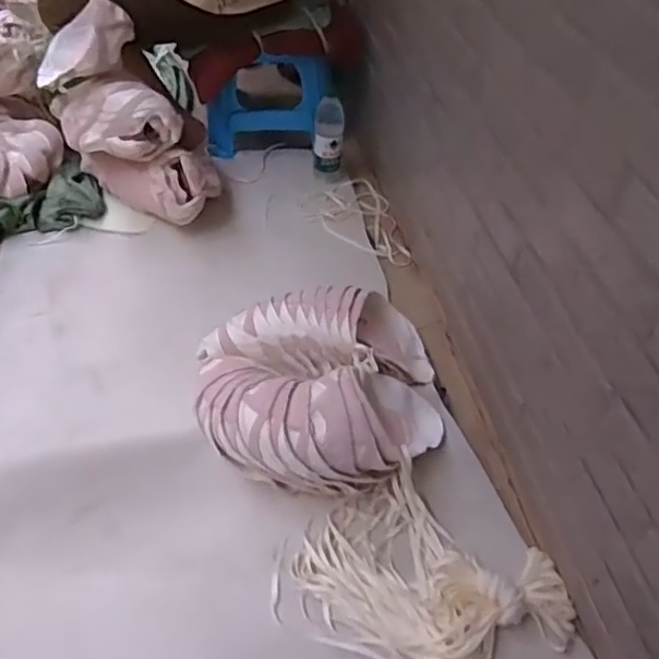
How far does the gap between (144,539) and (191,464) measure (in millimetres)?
129

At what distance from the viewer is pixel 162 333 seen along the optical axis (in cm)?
126.3

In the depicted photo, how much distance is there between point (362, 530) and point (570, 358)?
0.40 meters

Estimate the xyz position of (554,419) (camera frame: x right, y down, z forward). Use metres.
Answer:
(0.296, 0.118, 0.842)

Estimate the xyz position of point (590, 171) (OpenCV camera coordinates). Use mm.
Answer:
(281, -169, 690)

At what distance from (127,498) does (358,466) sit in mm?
357

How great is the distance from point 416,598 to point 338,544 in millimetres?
129

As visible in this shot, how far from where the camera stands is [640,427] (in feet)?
2.16

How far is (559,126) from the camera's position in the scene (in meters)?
0.74

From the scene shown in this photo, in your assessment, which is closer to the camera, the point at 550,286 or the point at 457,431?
the point at 550,286

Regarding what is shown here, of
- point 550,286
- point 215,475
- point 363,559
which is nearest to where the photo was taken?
point 550,286

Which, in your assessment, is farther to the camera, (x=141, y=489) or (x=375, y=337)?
(x=375, y=337)

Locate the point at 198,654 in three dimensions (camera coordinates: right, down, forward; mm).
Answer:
(-175, 432, 854)

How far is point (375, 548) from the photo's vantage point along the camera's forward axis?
3.062 ft

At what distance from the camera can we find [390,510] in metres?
0.95

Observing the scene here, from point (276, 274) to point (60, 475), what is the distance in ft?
1.93

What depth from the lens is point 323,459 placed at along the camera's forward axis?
873 mm

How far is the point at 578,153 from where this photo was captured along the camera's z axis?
2.323 ft

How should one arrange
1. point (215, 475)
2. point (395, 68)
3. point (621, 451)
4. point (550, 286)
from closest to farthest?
point (621, 451) → point (550, 286) → point (215, 475) → point (395, 68)

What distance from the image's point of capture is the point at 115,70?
1.24 m

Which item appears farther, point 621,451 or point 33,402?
point 33,402

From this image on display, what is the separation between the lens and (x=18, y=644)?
84.2 centimetres

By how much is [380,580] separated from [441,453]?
217mm
